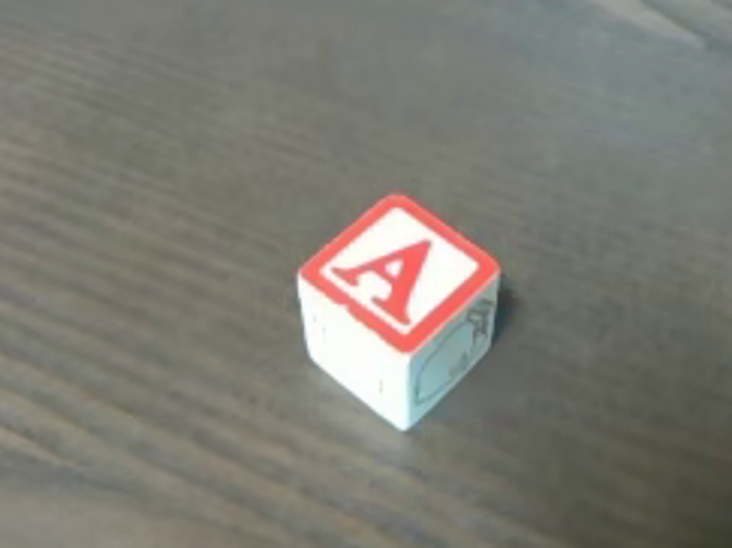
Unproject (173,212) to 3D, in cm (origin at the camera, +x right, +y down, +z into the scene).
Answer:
(-4.5, -1.4, 24.9)

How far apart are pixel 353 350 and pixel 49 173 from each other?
3.93 inches

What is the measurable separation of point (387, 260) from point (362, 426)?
38 millimetres

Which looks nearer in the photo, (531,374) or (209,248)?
(531,374)

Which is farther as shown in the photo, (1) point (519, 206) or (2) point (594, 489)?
(1) point (519, 206)

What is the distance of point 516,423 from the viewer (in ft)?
0.69

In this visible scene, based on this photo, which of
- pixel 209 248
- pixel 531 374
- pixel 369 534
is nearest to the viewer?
pixel 369 534

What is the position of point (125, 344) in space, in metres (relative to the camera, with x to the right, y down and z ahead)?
(-0.052, 0.016, 0.227)

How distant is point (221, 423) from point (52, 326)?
4.6 centimetres

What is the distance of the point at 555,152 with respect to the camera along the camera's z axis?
25.9cm

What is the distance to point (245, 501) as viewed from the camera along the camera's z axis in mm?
203

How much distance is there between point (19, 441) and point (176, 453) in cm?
3.2

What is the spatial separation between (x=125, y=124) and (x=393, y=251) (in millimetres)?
98

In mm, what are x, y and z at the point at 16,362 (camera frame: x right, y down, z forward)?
(-74, 20, 225)

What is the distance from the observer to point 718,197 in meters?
0.25

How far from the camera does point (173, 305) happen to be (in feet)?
0.76

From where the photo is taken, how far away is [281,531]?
19.8cm

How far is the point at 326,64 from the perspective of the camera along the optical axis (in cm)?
27.9

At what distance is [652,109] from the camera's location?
26.7 cm

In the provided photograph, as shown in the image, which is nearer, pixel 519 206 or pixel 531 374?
pixel 531 374

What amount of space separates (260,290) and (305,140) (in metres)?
0.05

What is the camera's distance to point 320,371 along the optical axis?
220mm

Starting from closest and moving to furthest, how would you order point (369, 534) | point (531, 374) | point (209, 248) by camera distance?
point (369, 534)
point (531, 374)
point (209, 248)
